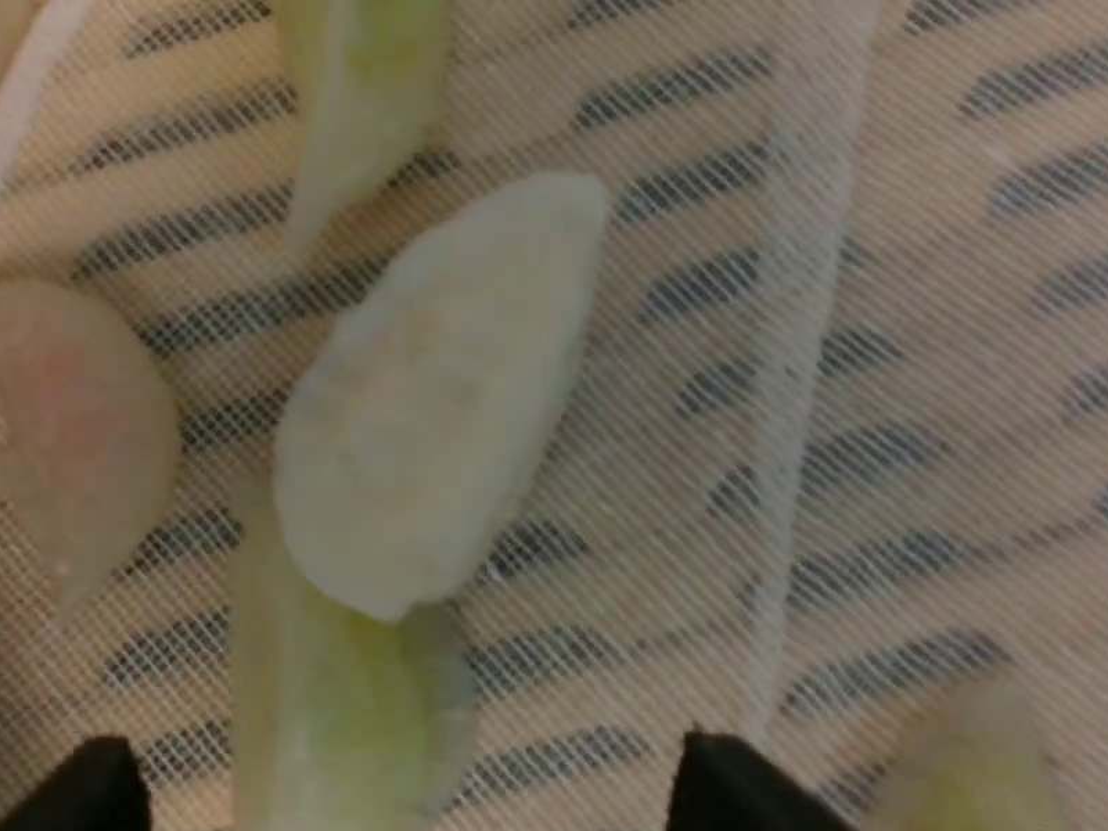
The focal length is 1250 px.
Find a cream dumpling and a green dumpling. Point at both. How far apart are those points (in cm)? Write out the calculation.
Cream dumpling: pixel (443, 402), depth ≈ 15.3 cm
Green dumpling: pixel (345, 748), depth ≈ 15.6 cm
Gap in the image plane ≈ 4.5 cm
Depth gap = 15.6 − 15.3 = 0.3 cm
Total distance = √(gap in the image plane² + depth gap²) = √(4.5² + 0.3²) = 4.5 cm
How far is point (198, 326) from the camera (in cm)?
16.4
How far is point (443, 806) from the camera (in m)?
0.158
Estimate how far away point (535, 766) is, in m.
0.160
